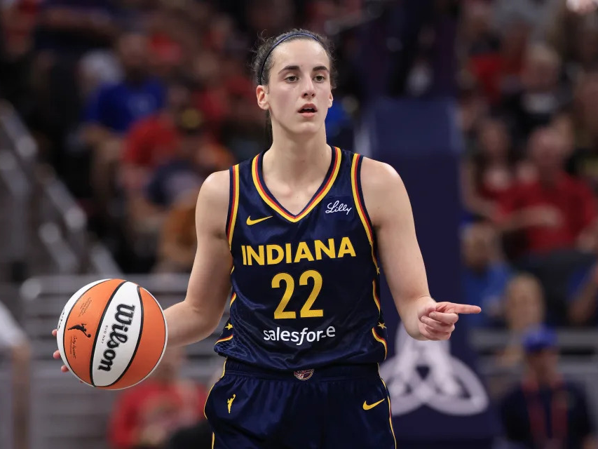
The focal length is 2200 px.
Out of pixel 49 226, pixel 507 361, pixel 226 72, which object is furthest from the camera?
pixel 226 72

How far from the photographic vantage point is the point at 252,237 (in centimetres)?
785

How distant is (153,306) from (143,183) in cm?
1345

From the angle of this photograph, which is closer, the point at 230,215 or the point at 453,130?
the point at 230,215

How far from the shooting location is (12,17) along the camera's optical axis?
2606 cm

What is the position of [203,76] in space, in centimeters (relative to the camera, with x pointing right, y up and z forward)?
(-109, 170, 2517)

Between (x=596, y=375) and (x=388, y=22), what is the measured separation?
4.55 m

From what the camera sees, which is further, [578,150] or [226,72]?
[226,72]

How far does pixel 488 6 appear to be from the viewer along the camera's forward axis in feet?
96.3

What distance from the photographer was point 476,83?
85.9ft

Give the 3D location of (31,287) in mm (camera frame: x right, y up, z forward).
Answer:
(-2207, -524, 18173)

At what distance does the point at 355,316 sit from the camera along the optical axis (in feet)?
25.4

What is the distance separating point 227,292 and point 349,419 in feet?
3.74

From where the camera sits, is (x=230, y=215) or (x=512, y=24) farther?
(x=512, y=24)

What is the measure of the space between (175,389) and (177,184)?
184 inches

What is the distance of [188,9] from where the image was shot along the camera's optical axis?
95.9ft

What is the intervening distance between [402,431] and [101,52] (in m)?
13.9

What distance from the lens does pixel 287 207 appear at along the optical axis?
7.89 m

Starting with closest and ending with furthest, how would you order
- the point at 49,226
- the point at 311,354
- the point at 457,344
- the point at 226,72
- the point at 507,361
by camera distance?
the point at 311,354, the point at 457,344, the point at 507,361, the point at 49,226, the point at 226,72

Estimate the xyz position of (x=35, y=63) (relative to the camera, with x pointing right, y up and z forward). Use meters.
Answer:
(-2.89, 1.76, 24.11)

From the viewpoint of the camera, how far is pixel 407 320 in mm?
7737

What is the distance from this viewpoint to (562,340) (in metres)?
17.7

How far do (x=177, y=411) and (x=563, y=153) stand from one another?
6787mm
